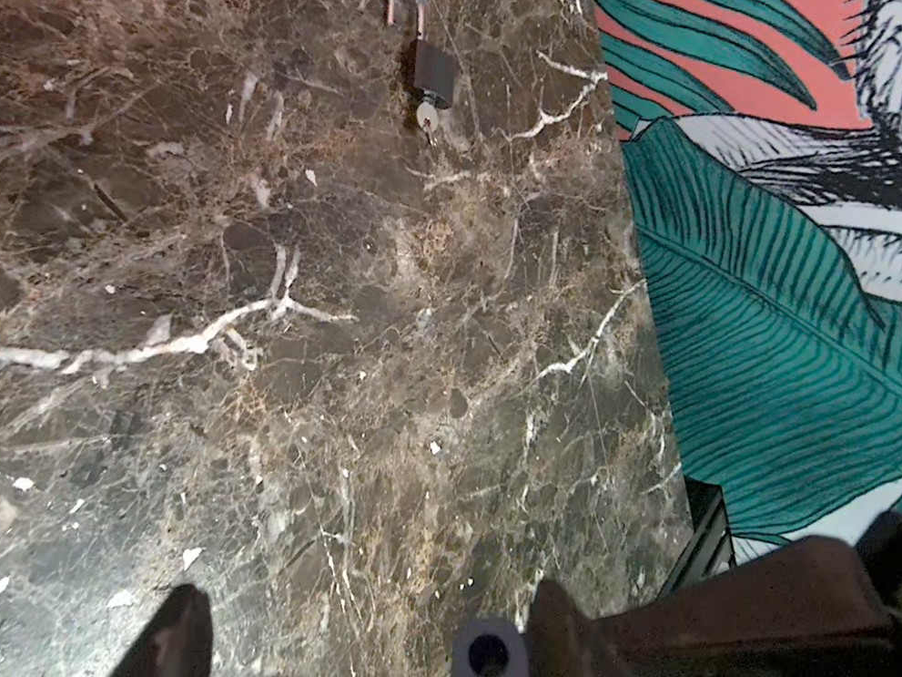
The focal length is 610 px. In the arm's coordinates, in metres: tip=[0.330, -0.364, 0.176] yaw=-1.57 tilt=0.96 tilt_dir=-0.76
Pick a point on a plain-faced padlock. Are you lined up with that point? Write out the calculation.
Plain-faced padlock: pixel (431, 68)
Spot straight below the gripper: (31, 491)
Gap right in the image ~ 0.192 m
Gap up in the image ~ 0.200 m
Image right, in the arm's axes = (cos(yaw), sin(yaw)) = (cos(-1.57), sin(-1.57)) = (0.001, -1.000)
Image up, in the arm's axes = (-sin(yaw), cos(yaw)) = (1.000, 0.001)
Move = gap right * image right + gap up * image up = 0.192 * (0.001, -1.000) + 0.200 * (1.000, 0.001) = (0.200, -0.192) m
Target = tip + move = (0.330, -0.364) + (0.200, -0.192) = (0.530, -0.556) m
Distance to move = sqrt(0.200**2 + (-0.192)**2) = 0.277 m
Lined up (within 0.02 m)? 0.277 >= 0.02, so no
